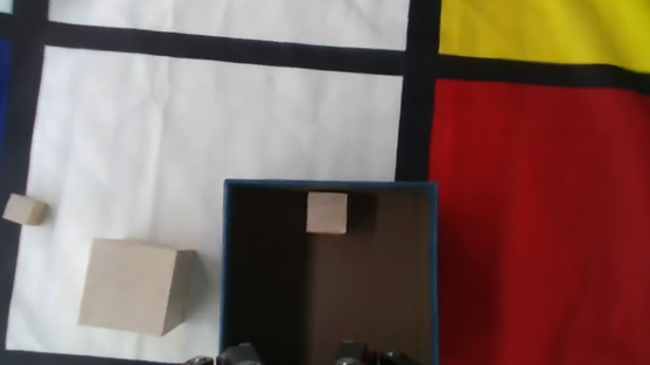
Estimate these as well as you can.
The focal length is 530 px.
Q: How wide do my fingers need to spread to hold the larger pale beige cube near x=135, y=290? Roughly is fine.
A: 7 cm
Q: Depth to the larger pale beige cube near x=135, y=290, please. Roughly is fine.
A: 36 cm
